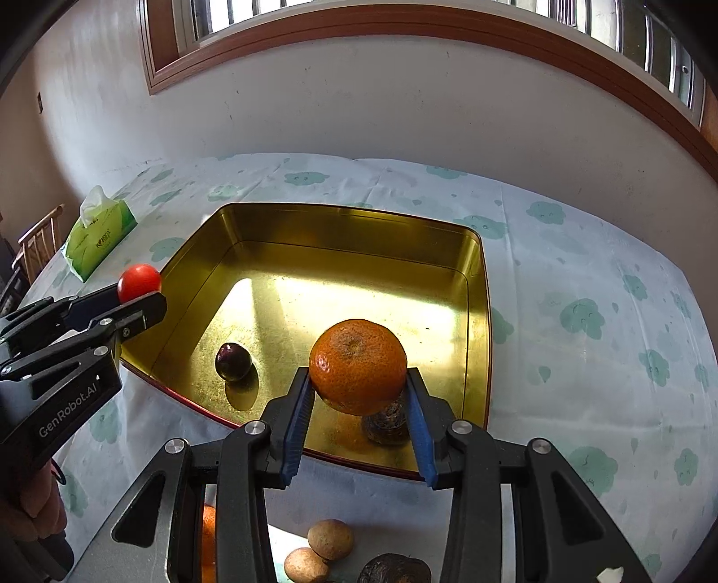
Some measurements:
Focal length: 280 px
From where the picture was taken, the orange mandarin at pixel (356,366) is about 10.1 centimetres away.
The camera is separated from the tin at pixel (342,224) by 22.6 centimetres.
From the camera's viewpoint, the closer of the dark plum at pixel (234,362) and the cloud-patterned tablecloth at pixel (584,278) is the dark plum.
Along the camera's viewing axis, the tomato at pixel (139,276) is 12.5 centimetres out.
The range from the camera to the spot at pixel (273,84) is 43.2 centimetres.
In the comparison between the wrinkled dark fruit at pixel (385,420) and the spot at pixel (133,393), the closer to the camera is the wrinkled dark fruit at pixel (385,420).
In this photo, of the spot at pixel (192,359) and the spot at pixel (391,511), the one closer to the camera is the spot at pixel (391,511).
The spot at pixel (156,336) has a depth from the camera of 18.3 centimetres.
